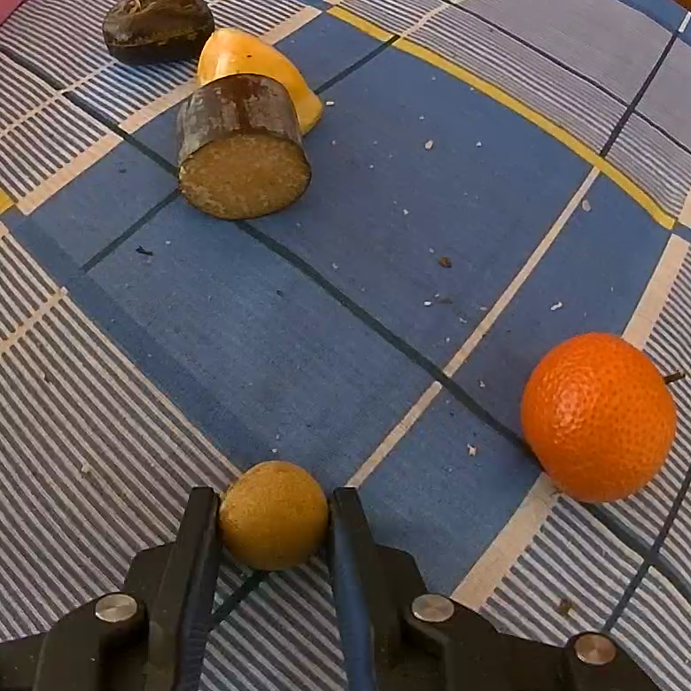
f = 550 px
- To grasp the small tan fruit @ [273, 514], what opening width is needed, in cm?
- Approx. 2.4 centimeters
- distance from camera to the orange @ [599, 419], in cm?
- Approx. 9.9 centimeters
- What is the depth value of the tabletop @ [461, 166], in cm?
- Approx. 16.3 centimeters
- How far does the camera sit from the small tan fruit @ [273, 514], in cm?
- Approx. 10.7 centimeters
